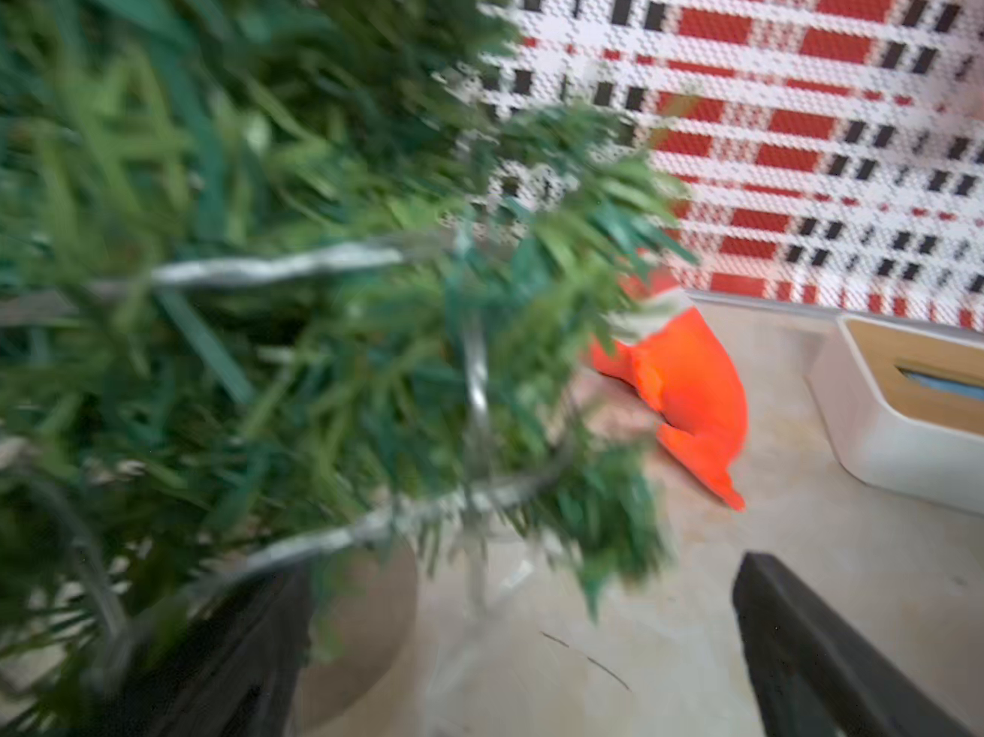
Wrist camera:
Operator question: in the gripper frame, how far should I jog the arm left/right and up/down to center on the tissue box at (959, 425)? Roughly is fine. 29 cm to the right / 13 cm down.
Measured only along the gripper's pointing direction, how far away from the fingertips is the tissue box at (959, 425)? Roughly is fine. 20 cm.
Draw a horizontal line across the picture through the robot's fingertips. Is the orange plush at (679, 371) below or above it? Above.
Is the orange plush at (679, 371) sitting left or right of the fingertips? Right.
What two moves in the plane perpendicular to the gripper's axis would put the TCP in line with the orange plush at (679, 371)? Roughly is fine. 11 cm to the right / 12 cm down.
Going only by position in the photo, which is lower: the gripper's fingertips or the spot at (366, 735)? The spot at (366, 735).
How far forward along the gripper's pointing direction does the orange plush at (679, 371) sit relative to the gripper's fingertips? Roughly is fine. 23 cm.
